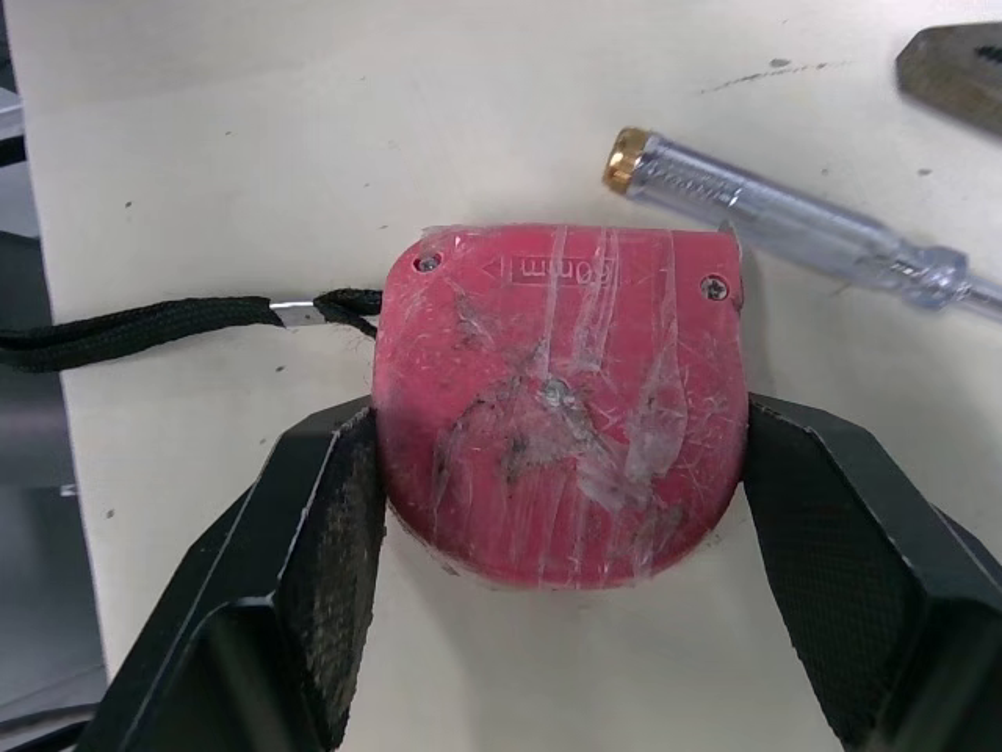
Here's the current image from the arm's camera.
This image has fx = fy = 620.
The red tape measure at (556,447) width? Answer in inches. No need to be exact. roughly 2 inches
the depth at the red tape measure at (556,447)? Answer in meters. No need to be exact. roughly 0.09 meters
